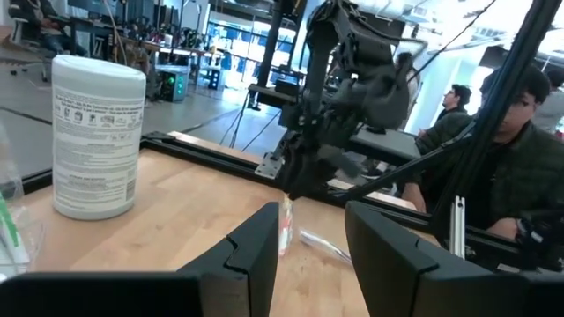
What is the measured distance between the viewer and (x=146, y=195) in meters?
0.50

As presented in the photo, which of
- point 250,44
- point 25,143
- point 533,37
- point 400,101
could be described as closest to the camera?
point 400,101

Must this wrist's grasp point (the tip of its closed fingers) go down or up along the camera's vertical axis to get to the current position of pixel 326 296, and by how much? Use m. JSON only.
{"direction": "down", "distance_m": 0.165}

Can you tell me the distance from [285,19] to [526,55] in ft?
3.02

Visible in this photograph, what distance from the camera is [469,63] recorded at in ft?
13.58

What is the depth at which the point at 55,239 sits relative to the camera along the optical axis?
0.36 m

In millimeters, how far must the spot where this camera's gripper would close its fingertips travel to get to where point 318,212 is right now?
510

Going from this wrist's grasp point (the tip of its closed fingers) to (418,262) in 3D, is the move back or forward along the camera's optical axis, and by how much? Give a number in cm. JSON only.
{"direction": "back", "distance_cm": 4.8}

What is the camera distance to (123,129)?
1.261ft

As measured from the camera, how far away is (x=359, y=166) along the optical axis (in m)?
0.39

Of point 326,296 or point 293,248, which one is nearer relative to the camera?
point 326,296

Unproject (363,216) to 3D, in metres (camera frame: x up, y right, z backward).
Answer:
(-0.017, 0.025, -0.090)

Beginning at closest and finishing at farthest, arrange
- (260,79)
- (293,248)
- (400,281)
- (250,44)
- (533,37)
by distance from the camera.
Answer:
(400,281) < (293,248) < (533,37) < (260,79) < (250,44)

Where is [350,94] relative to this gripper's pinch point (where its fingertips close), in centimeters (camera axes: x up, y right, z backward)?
(11.0, 8.0, -27.9)

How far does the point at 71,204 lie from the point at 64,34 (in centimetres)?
439.2

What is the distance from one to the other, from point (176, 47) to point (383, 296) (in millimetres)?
4842

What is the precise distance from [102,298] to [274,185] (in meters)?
0.64

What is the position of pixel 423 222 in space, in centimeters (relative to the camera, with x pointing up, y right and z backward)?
(-14.2, 32.2, -65.8)

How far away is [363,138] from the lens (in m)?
1.21

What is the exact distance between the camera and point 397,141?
51.51 inches

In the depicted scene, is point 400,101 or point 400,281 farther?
point 400,101

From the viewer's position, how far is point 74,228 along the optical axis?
1.258ft

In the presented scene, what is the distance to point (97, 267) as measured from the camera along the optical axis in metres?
0.34

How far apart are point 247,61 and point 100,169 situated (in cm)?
473.1

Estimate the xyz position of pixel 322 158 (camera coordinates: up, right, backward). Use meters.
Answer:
(0.004, 0.052, -0.385)

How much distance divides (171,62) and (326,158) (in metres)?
4.62
